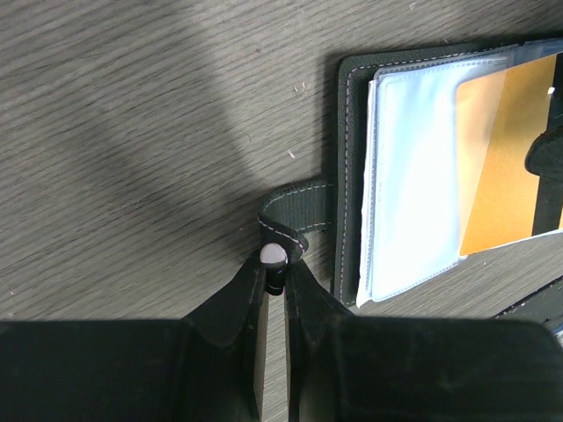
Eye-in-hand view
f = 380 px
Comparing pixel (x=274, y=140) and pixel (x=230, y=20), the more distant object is pixel (x=274, y=140).
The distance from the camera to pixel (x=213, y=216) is 5.3 inches.
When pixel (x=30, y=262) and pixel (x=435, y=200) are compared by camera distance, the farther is pixel (x=435, y=200).
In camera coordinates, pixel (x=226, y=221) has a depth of 5.4 inches.
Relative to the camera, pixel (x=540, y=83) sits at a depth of 5.4 inches.
